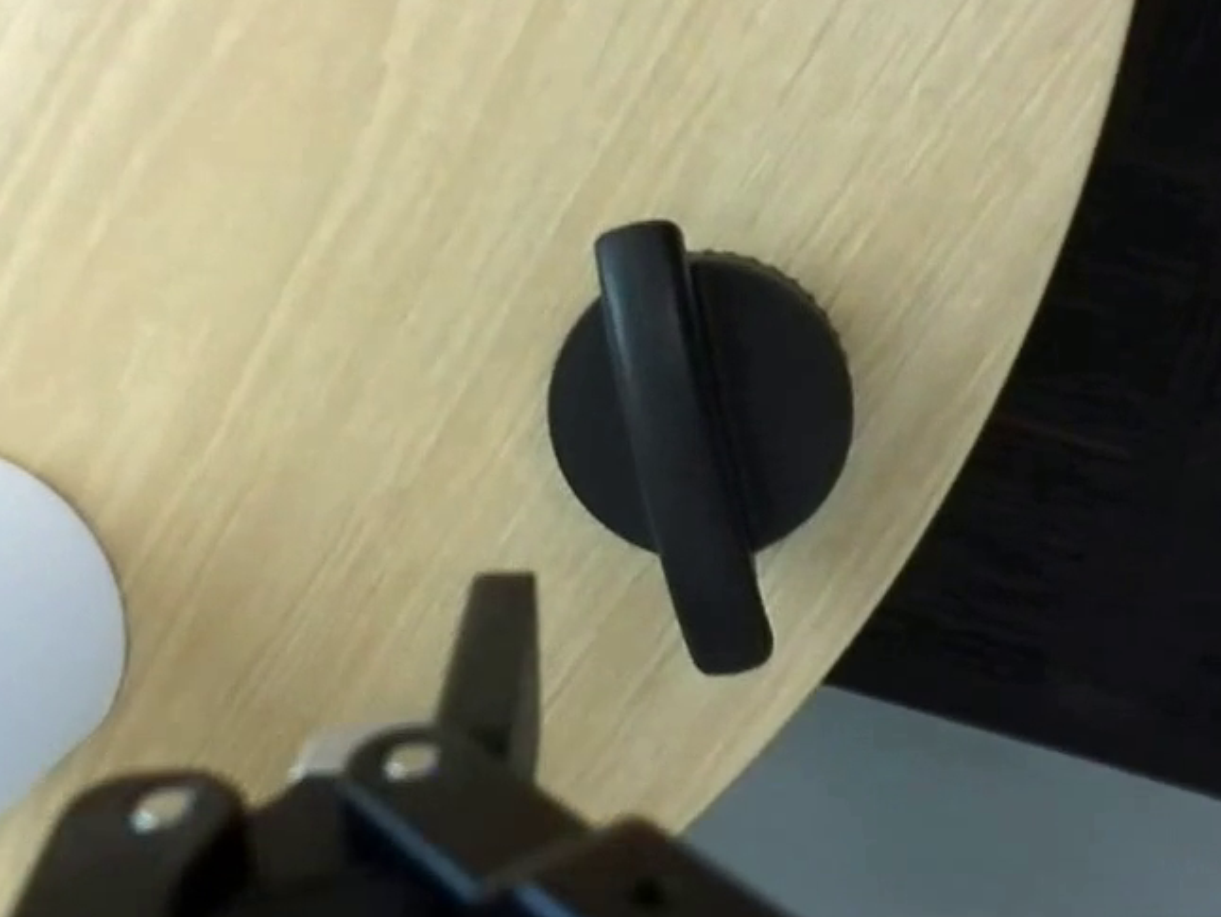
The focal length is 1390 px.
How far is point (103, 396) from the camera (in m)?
0.339
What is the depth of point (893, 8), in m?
0.299
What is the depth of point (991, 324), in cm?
31.5
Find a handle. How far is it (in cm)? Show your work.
Position in the image: (656, 326)
Endpoints: (632, 225), (730, 671)
Span in pixels = sqrt((730 - 632)**2 + (671 - 225)**2) = 457 px
Real span ~ 9.1 cm
Distance = focal length * real span / span in pixels = 1390 * 9.1 / 457 = 27.7 cm
